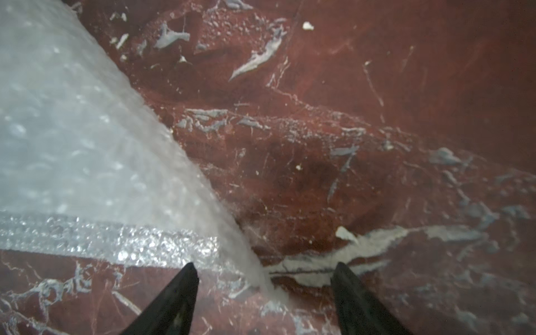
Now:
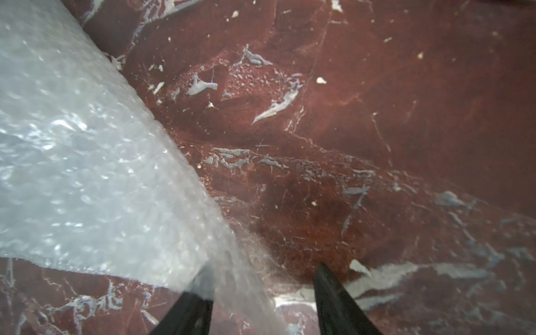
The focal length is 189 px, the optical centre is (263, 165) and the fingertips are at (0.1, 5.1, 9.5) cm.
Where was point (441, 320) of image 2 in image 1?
[429, 285]
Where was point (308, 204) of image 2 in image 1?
[291, 168]
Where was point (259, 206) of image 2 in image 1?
[238, 173]
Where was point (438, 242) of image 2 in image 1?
[431, 203]
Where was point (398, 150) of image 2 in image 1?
[391, 103]
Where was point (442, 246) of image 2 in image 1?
[434, 208]
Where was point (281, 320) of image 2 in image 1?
[262, 294]
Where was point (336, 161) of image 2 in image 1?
[324, 119]
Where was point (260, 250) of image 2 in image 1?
[240, 221]
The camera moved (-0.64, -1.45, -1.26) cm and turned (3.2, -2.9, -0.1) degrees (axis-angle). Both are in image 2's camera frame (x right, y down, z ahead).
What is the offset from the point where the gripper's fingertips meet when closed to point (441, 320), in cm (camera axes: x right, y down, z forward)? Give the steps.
Same point in image 1: (429, 285)
Lens distortion: small
Corrected for the turn = (429, 285) rotated by (-3.2, 2.9, 0.1) degrees = (454, 307)
Disparity in x = 454 - 441 = 13 px
Pixels from centre = 454 - 263 = 191 px
Depth = (focal length · move right - pixels from centre · move ahead) / disparity = (189 · (-0.64) - 191 · (-1.26)) / 13 = (-120.96 - (-240.66)) / 13 = 119.7 / 13 = 9.2 cm
Right of the camera ≈ 8.8 cm
Down from the camera ≈ 7.1 cm
From the fingertips = (right, down, depth) - fingertips = (8.8, 7.1, 9.2) - (0.1, 5.1, 9.5) = (8.7, 2.0, -0.3) cm
Would closing now pinch that exact spot? no
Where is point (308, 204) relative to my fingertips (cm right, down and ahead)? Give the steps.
Same point in image 1: (291, 168)
Lens distortion: small, but non-square pixels can throw off triangulation
Estimated depth ≈ 11.4 cm
Right of the camera ≈ 2.7 cm
Down from the camera ≈ 2.2 cm
From the fingertips = (right, down, depth) - fingertips = (2.7, 2.2, 11.4) - (0.1, 5.1, 9.5) = (2.6, -2.9, 1.9) cm
Would closing now pinch that exact spot? no
